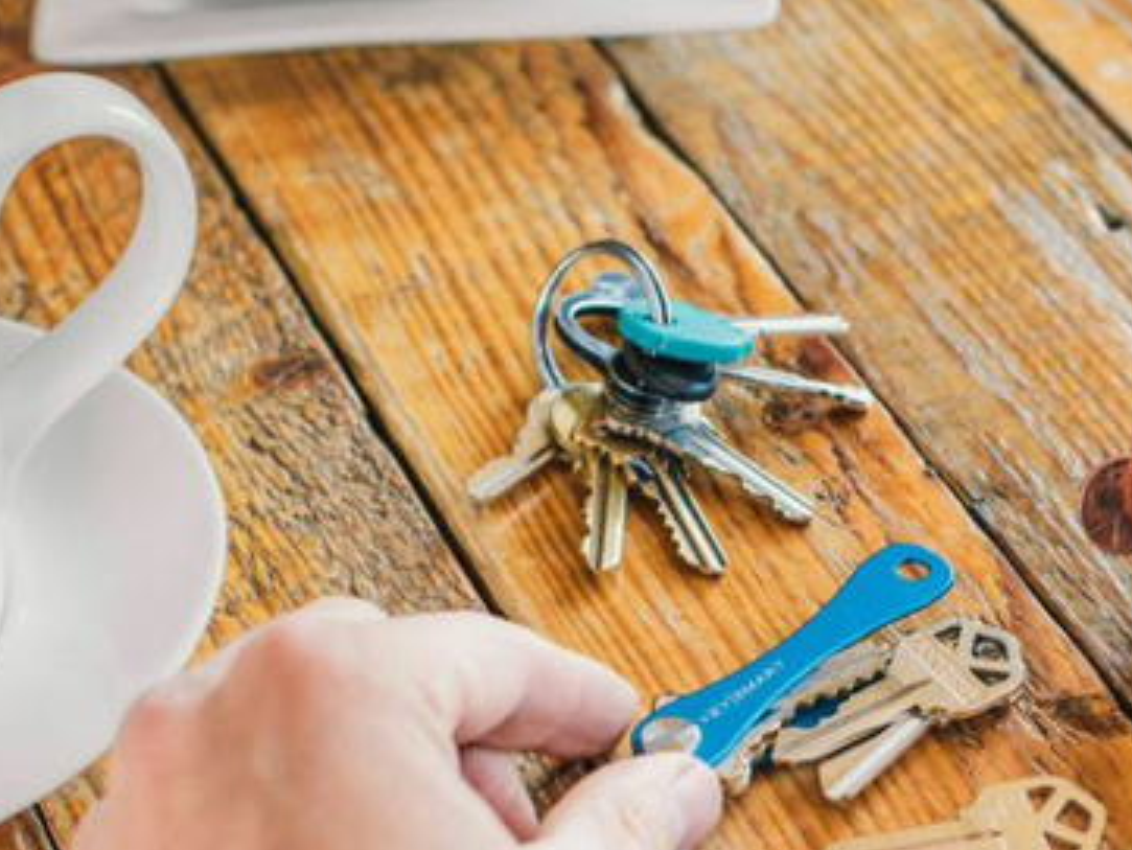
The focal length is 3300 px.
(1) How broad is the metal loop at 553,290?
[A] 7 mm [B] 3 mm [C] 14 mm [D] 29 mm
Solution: [D] 29 mm
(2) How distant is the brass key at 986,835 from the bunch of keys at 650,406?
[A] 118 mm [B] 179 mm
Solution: [A] 118 mm
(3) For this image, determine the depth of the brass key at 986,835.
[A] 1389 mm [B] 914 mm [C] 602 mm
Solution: [C] 602 mm
